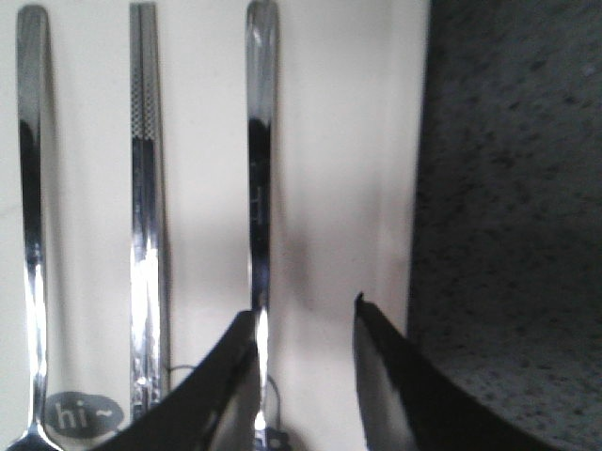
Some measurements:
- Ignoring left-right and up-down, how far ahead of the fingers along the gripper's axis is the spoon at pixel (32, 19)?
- approx. 6.5 centimeters
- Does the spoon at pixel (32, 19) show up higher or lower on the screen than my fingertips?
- higher
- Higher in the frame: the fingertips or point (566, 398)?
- the fingertips
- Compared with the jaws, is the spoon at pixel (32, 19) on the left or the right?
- left
